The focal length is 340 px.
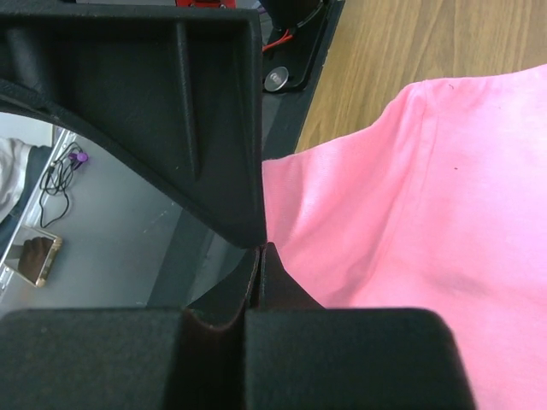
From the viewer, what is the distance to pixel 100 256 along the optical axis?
1.452 feet

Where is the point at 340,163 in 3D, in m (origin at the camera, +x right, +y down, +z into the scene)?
(0.049, -0.033, 0.256)

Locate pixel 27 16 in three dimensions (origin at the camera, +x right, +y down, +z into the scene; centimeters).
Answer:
(-6.1, -4.7, 8.3)

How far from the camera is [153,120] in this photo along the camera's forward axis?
0.359ft

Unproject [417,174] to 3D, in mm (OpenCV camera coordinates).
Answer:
(104, -24, 246)

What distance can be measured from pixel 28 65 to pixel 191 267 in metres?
0.276

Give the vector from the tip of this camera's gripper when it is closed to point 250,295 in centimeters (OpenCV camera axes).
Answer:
(-0.2, 0.5, -5.6)

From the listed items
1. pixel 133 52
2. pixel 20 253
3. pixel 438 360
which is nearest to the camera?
pixel 438 360

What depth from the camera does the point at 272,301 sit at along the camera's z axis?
0.277ft

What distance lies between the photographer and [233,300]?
86mm

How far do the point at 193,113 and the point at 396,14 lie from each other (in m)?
0.276

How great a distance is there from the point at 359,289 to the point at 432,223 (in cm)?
6.8

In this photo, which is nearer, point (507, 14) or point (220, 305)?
point (220, 305)

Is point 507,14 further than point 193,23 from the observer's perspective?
Yes

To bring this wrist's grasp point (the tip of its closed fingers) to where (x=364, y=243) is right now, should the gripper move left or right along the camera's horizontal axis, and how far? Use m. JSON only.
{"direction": "right", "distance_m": 0.071}

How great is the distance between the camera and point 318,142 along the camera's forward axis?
30.9cm

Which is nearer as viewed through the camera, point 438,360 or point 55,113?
point 438,360

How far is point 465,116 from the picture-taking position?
0.785 ft

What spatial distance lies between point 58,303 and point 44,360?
0.524 metres

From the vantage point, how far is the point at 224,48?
0.373 ft

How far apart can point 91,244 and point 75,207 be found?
0.321 ft

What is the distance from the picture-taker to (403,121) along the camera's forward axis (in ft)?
0.842

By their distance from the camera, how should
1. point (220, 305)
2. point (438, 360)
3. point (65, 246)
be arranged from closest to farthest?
point (438, 360), point (220, 305), point (65, 246)

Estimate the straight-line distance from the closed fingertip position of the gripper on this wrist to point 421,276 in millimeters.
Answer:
128

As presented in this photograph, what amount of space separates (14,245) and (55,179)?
134 millimetres

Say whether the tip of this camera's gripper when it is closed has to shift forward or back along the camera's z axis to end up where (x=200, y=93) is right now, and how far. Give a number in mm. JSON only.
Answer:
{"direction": "back", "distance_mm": 36}

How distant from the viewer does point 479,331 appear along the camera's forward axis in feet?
0.642
